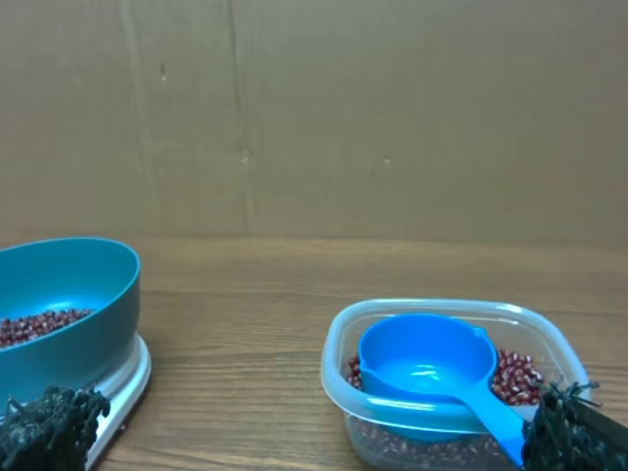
How much farther forward along the gripper's pointing direction is the bowl at (63, 273) than the fingertips in centimetres? Number only.
28.1

Report the distance the small blue scoop lies ahead of the fingertips along the gripper's heading. Give it in centimetres. Number only.
19.9

To center the gripper on the small blue scoop, go left or right?
right

